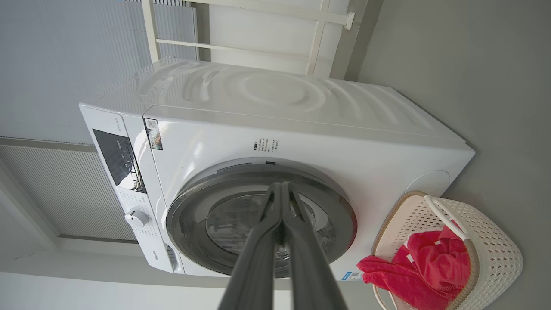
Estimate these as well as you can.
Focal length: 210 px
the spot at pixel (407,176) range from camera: 47.9 cm
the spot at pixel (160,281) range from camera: 167.0 cm
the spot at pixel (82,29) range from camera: 105.2 cm
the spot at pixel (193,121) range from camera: 40.5 cm
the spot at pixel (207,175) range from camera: 45.0 cm
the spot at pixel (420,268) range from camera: 45.6 cm
